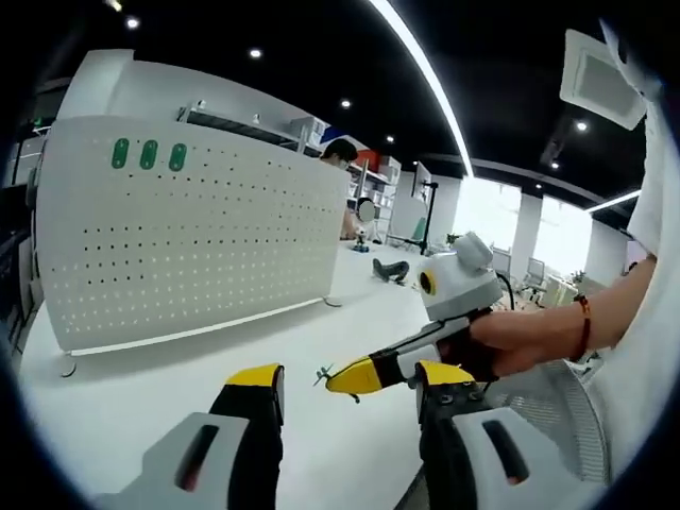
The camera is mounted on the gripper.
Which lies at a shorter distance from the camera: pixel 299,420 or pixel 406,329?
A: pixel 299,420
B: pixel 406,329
A
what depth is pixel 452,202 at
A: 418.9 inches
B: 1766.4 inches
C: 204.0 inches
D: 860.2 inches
C
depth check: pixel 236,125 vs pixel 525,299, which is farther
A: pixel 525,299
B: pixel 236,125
A
